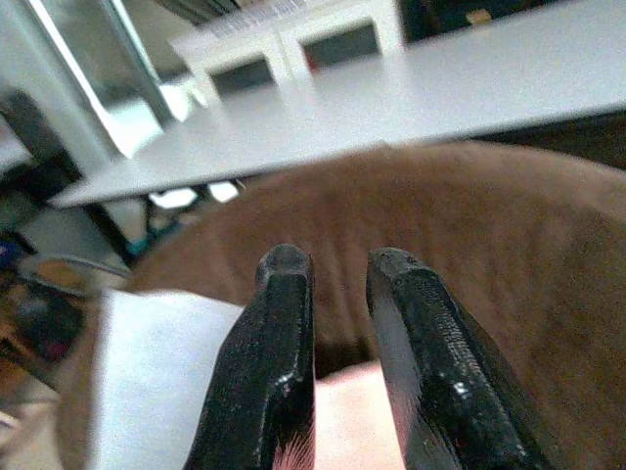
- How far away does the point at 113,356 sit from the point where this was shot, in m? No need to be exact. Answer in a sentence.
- Measured from the camera, the point at 113,356 is 0.43 metres away.
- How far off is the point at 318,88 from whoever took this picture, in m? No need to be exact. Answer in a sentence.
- Relative to the camera, the point at 318,88 sits at a depth of 1.01 metres.
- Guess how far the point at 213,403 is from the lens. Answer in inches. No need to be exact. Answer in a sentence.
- The camera is separated from the point at 213,403 by 2 inches.
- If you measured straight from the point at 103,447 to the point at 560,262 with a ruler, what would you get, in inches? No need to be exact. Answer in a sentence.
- From the point at 103,447 to the point at 560,262 it is 19 inches.
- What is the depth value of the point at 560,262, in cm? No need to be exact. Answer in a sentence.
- Looking through the camera, the point at 560,262 is about 39 centimetres away.
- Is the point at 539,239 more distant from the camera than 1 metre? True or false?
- false
